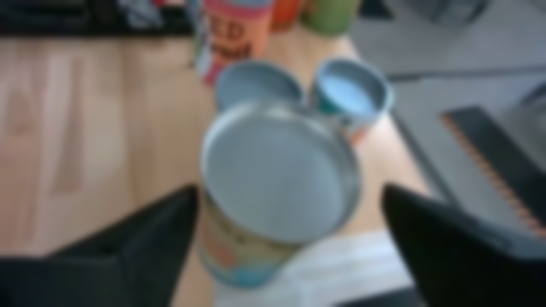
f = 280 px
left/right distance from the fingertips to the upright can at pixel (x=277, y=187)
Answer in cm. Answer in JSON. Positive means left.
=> {"left_cm": 0.8}
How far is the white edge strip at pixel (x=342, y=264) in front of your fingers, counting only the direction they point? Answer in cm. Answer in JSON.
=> {"result_cm": 5.9}
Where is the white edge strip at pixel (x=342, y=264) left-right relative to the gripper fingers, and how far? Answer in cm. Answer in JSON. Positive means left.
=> {"left_cm": -4.0}
